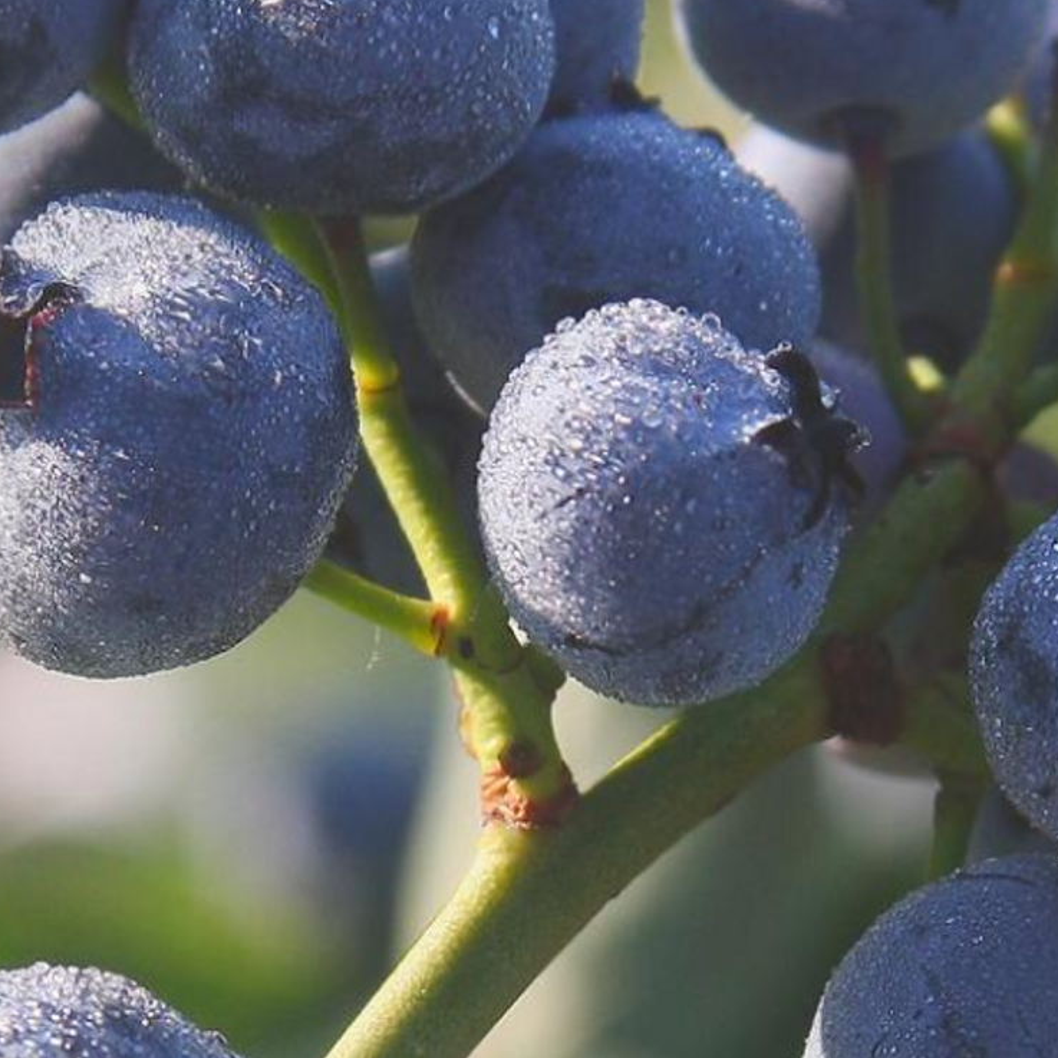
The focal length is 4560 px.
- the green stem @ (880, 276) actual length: 1 centimeter
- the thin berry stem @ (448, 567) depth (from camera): 15 centimeters
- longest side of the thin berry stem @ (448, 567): 2 centimeters
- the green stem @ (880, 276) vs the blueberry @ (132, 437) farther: The green stem
